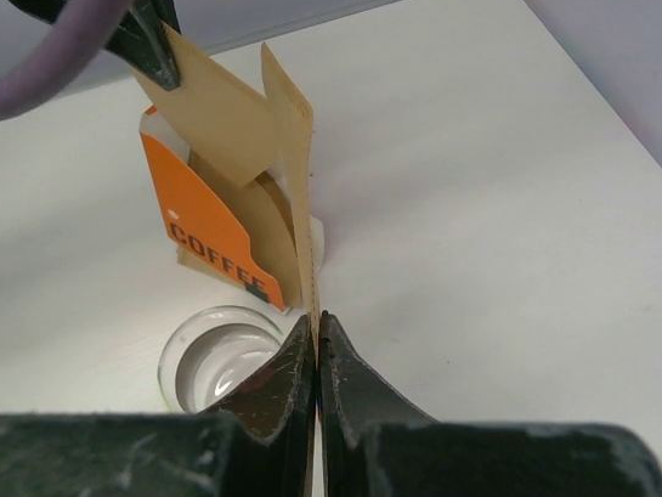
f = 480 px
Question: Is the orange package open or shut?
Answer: It is open.

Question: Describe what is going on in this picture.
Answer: A dark gripper holds a thin tan sheet upright above a white surface, with an orange pack marked COFFEE, more tan sheets and a clear round container nearby, while another dark gripper reaches in from the top left.

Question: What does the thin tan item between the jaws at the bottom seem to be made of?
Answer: It seems to be made of paper.

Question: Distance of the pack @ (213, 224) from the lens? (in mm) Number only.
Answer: 348

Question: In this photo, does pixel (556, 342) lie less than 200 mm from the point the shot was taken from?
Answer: no

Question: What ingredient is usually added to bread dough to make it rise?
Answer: Yeast

